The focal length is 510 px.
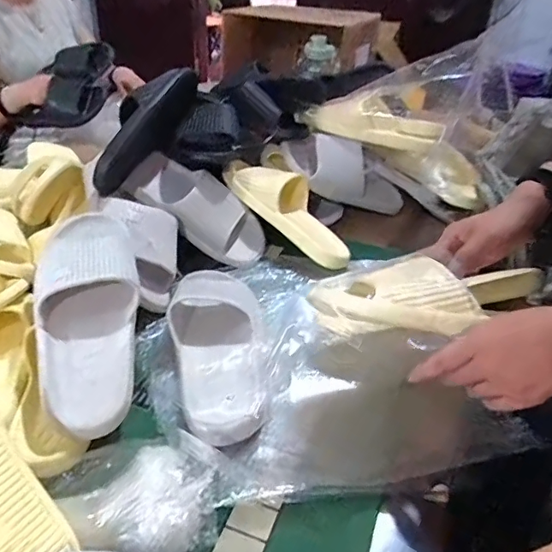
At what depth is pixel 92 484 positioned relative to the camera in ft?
1.548

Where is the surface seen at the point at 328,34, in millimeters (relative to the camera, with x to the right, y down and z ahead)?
(128, -593, 1245)

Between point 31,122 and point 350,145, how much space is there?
898 millimetres

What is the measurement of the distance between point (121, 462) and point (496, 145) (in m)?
0.829

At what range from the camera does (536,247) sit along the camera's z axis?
579 mm

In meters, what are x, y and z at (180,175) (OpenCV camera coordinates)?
(-0.149, -0.156, 0.787)

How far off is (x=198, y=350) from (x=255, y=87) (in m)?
0.472

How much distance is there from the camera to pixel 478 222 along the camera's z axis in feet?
1.836

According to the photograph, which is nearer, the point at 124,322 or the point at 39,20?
the point at 124,322

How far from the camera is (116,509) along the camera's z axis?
430 mm

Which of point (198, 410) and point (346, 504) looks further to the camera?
point (198, 410)

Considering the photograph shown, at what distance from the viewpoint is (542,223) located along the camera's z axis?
56.2 cm

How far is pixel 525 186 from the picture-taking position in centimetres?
55.5

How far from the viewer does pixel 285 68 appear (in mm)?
1401

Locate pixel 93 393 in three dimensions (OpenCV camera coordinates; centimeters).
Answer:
(-18.4, 11.8, 51.3)

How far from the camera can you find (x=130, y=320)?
0.569m

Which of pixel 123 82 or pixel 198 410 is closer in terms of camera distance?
pixel 198 410

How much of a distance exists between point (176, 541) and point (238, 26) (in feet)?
4.397

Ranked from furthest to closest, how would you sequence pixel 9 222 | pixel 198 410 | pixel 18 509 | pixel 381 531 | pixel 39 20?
pixel 39 20 → pixel 9 222 → pixel 198 410 → pixel 381 531 → pixel 18 509

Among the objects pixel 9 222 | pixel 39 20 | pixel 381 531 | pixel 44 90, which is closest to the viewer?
pixel 381 531

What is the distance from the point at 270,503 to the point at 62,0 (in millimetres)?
1510

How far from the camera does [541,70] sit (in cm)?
235.0

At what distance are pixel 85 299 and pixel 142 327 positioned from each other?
0.341 ft
